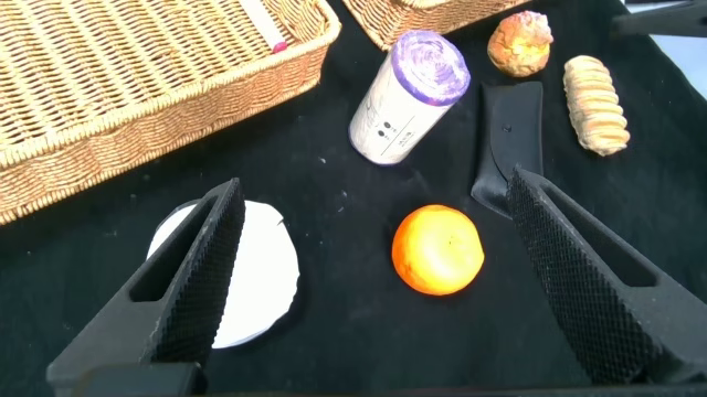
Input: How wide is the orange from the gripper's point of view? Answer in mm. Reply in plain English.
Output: The orange measures 73 millimetres across.
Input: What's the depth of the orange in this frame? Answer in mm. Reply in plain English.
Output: The orange lies at roughly 279 millimetres from the camera.
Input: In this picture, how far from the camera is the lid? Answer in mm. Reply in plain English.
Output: The photo places the lid at a depth of 248 millimetres.
